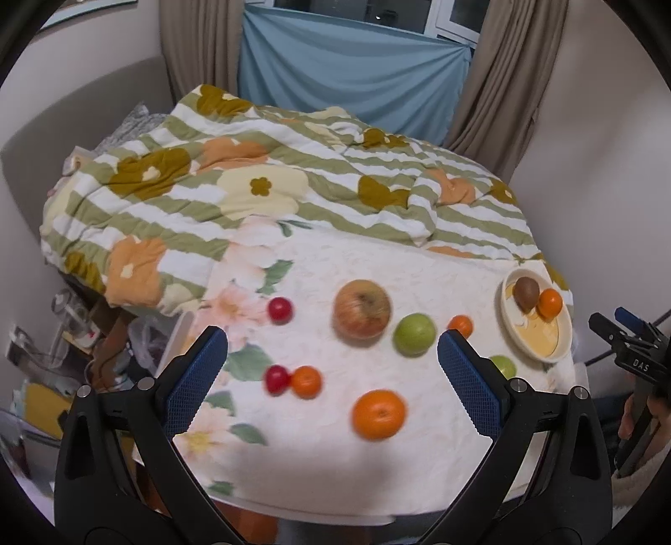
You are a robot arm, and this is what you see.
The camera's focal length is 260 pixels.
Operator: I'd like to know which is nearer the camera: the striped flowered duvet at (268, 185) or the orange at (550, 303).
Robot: orange
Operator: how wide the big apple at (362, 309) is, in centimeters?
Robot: 6.9
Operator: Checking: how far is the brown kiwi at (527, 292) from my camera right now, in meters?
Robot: 0.360
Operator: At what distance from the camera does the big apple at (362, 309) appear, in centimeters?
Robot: 27.9
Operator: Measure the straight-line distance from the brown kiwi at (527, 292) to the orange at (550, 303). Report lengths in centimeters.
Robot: 6.4
